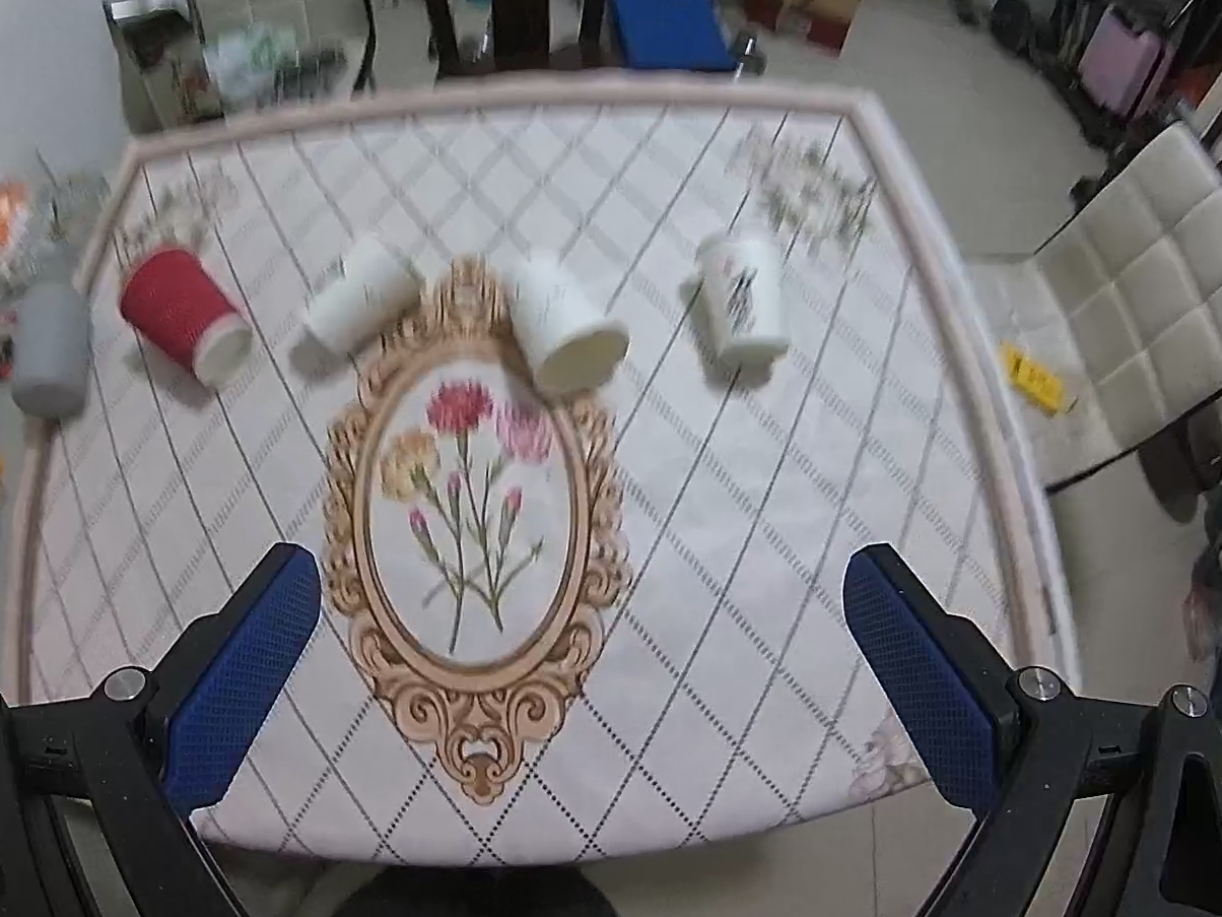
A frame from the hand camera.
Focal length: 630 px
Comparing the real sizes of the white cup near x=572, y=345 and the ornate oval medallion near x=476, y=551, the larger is the ornate oval medallion.
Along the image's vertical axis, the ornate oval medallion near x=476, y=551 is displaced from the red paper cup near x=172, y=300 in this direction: down.
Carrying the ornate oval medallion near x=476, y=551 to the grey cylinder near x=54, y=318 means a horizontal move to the left in the frame.
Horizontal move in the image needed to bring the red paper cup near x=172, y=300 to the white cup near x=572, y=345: right.
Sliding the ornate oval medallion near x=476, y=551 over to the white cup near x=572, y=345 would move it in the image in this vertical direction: up.
